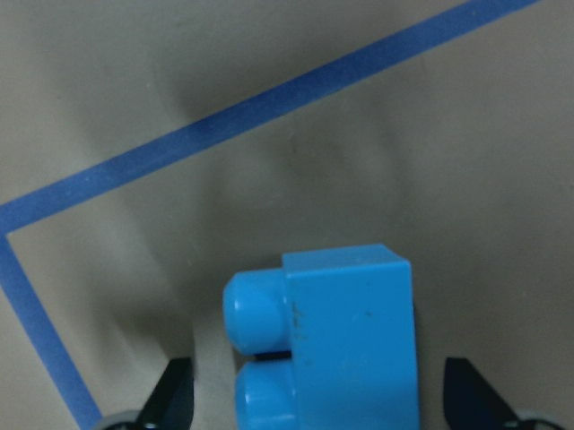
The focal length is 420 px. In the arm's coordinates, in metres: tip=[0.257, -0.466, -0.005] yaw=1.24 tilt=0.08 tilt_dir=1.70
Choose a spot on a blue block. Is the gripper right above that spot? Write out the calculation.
Blue block: pixel (335, 308)
Going straight down, the gripper lands at: (321, 365)
Error right in the image ≈ 0.000 m
Error up in the image ≈ 0.033 m
Image right, in the arm's axes = (cos(yaw), sin(yaw)) = (cos(1.24), sin(1.24)) = (0.325, 0.946)
Image up, in the arm's axes = (-sin(yaw), cos(yaw)) = (-0.946, 0.325)
Move = error right × image right + error up × image up = 0.000 × (0.325, 0.946) + 0.033 × (-0.946, 0.325) = (-0.031, 0.011) m
New position = tip + move = (0.257, -0.466) + (-0.031, 0.011) = (0.226, -0.455) m
Length of the move = √((-0.031)² + 0.011²) = 0.033 m
Lined up (within 0.02 m)? 0.033 ≥ 0.02, so no
